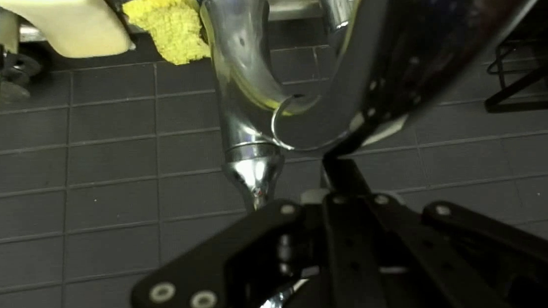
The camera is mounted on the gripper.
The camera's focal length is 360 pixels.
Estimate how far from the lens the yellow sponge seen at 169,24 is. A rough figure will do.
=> 0.33 metres
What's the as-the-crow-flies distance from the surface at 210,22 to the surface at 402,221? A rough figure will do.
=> 0.24 metres
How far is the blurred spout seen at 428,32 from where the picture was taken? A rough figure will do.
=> 0.08 metres
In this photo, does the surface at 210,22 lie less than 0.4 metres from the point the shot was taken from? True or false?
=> true
